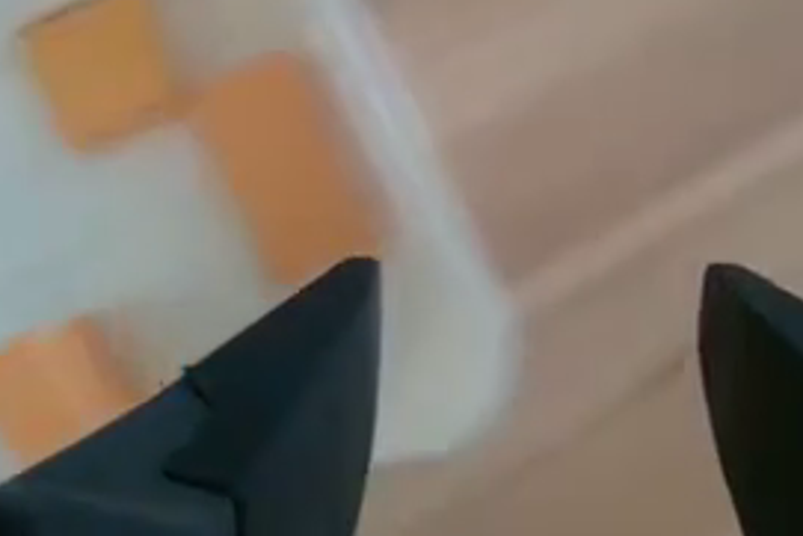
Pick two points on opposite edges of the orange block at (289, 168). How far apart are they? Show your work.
Actual size ≈ 3.3 cm
Opposite edges: (234, 196), (345, 141)
Apparent size = √((345 - 234)² + (196 - 141)²) = 124 px
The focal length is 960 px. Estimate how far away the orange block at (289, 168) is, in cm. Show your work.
Depth = focal length × actual size / apparent size = 960 × 3.3 / 124 = 25.5 cm
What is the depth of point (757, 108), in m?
0.286
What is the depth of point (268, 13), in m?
0.268
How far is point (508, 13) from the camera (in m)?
0.278
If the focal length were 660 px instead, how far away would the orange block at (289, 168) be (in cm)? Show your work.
Depth = focal length × actual size / apparent size = 660 × 3.3 / 124 = 17.6 cm
